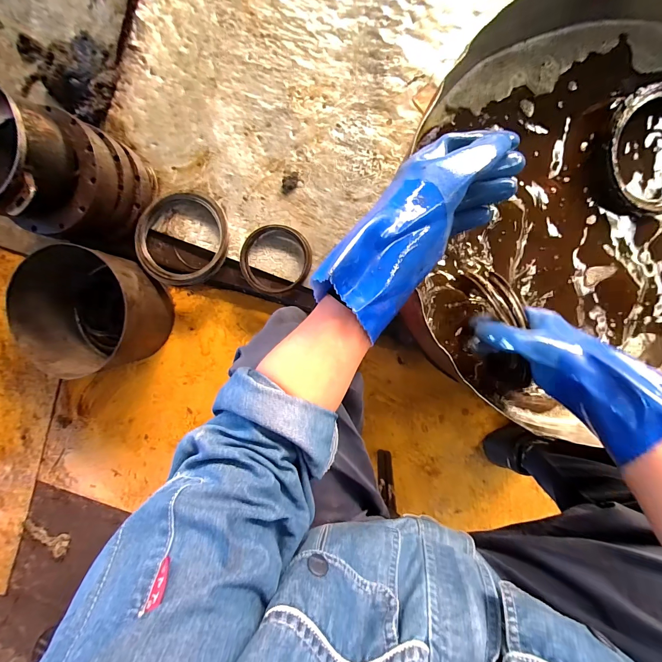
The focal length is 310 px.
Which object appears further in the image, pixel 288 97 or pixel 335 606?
pixel 288 97

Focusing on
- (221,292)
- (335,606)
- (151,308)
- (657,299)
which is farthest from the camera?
(221,292)

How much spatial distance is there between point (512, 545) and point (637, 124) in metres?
0.603

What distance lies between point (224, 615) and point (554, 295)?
0.509 m

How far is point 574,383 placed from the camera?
341 millimetres

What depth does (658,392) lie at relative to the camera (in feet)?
0.994

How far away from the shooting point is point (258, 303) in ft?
2.532

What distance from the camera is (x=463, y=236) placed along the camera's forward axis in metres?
0.459

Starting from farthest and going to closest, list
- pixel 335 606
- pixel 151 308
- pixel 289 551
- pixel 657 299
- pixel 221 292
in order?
pixel 221 292, pixel 151 308, pixel 657 299, pixel 289 551, pixel 335 606

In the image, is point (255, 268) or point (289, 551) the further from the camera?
point (255, 268)

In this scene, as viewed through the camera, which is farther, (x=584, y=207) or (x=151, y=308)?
(x=151, y=308)

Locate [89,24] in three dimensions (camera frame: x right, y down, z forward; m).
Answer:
(-0.656, -0.834, 0.854)

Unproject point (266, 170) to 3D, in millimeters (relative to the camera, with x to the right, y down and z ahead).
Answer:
(-159, -396, 772)

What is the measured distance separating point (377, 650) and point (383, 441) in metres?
0.593

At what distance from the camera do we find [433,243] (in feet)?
0.867

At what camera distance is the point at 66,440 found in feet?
2.795

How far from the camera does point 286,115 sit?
77.3 centimetres

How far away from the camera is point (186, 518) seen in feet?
0.639

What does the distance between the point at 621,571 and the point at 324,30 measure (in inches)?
45.40

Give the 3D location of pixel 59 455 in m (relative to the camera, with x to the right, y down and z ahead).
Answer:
(-0.748, 0.343, 0.865)

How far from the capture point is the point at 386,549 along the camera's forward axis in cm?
27.2

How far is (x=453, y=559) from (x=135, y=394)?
0.815 m

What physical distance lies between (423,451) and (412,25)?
1001 millimetres
